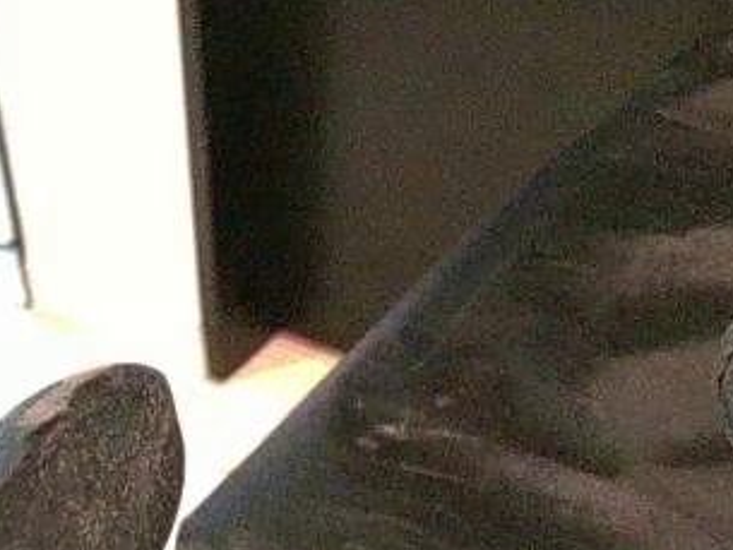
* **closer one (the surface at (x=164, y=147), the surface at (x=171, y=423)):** The surface at (x=171, y=423)
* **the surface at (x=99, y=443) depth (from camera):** 8 centimeters
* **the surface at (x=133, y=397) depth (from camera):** 9 centimeters
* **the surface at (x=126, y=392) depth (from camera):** 9 centimeters
